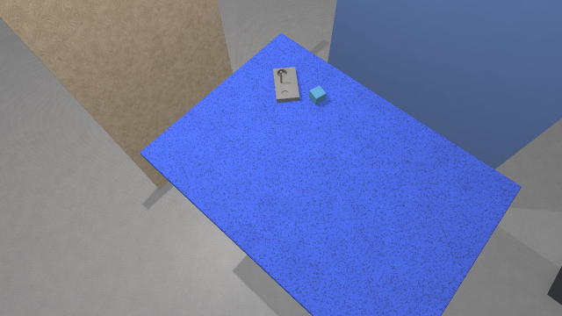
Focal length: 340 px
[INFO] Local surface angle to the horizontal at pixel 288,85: 0 degrees
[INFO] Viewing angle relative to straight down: 26 degrees
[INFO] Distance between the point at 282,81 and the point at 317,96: 5 inches
